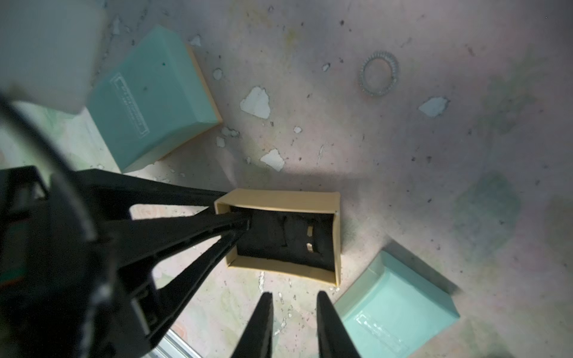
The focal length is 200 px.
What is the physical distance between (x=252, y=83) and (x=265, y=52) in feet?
0.062

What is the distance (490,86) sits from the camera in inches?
3.92

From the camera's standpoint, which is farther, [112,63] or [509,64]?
[112,63]

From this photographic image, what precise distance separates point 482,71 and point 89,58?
0.269 meters

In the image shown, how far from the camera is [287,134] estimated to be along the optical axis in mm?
134

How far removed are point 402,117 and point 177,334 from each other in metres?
0.293

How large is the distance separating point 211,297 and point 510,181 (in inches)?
9.34

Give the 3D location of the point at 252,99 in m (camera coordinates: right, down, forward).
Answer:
(-0.025, -0.053, 0.135)

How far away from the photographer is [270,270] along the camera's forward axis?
0.146 meters

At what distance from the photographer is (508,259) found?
117 mm

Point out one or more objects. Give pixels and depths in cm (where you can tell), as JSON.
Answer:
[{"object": "open tan box", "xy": [279, 198], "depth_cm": 13.4}, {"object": "pale ring", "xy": [310, 239]}]

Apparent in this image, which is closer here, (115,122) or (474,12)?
(474,12)

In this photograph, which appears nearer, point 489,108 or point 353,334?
point 489,108

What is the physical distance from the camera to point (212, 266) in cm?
12.8

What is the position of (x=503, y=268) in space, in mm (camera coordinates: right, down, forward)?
(127, 46, 119)

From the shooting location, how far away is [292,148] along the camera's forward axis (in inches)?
5.35

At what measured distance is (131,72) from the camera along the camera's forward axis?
0.121 metres

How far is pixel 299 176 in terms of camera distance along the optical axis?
139 mm
